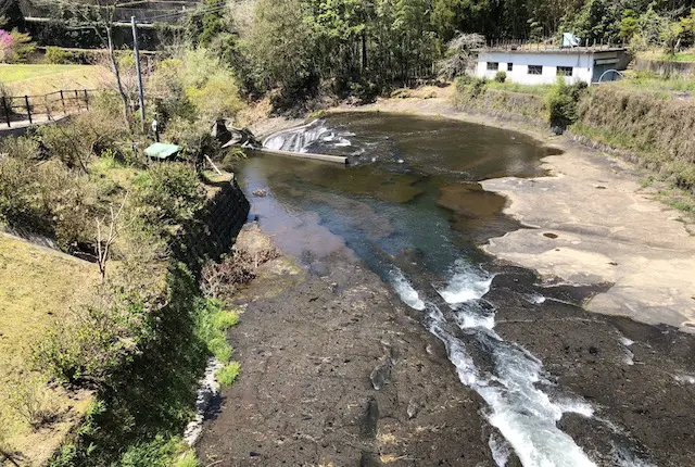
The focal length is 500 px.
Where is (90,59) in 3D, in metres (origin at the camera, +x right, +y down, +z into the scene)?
(-24.68, -16.75, 47.66)

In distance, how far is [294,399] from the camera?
37.4 feet

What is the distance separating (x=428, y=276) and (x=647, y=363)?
22.5 feet

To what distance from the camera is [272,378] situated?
12133 mm

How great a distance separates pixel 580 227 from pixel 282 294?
12.7m

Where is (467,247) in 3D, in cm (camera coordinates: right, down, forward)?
(467, 53, 1931)

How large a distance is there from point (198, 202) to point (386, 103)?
1468 inches

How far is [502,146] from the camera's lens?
3553 centimetres

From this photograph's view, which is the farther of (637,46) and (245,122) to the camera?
(245,122)

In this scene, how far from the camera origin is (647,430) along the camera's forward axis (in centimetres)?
1038

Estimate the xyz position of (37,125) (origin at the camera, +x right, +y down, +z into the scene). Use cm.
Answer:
(-1335, -465, 2136)

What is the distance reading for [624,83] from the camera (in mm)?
33812

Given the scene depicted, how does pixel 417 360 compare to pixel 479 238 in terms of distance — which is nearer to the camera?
pixel 417 360

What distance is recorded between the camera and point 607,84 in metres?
34.6

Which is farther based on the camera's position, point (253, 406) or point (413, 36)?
point (413, 36)

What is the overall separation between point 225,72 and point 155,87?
16763mm

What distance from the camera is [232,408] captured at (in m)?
11.2

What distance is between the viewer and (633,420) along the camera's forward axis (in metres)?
10.6

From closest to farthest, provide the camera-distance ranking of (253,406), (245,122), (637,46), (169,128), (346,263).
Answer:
(253,406)
(346,263)
(169,128)
(637,46)
(245,122)

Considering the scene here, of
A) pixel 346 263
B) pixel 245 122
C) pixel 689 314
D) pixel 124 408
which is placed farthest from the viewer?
pixel 245 122

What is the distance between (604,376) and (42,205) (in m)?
15.7

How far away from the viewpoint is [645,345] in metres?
13.0

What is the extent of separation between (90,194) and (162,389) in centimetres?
867
